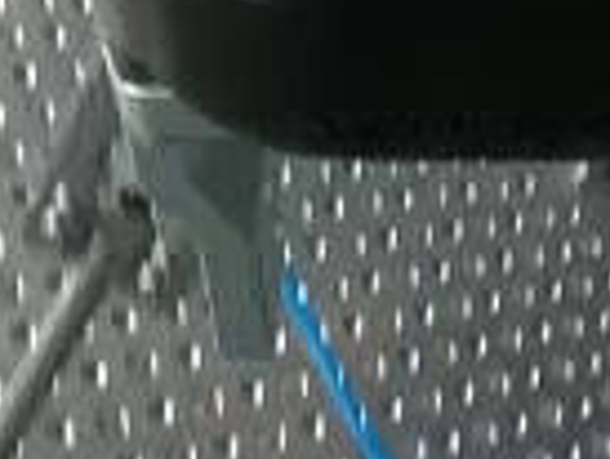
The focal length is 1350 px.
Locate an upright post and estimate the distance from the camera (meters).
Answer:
(37,385), 0.277 meters

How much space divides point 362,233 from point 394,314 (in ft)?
0.096

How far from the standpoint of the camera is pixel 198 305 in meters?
0.387

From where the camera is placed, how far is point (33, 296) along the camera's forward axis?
0.365 m

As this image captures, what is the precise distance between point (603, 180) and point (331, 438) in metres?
0.171

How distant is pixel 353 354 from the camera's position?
1.310 feet

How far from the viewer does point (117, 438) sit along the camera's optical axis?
1.151 ft

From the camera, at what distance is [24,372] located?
0.275 metres

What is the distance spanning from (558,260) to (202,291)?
13.9cm

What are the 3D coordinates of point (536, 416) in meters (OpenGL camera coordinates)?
(0.072, -0.058, -0.417)

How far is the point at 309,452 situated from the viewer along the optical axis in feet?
1.224

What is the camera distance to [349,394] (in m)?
0.386

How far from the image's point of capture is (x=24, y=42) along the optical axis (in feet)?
1.364

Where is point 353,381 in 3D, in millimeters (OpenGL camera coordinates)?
(14, -44, -394)

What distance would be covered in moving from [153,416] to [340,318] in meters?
0.071
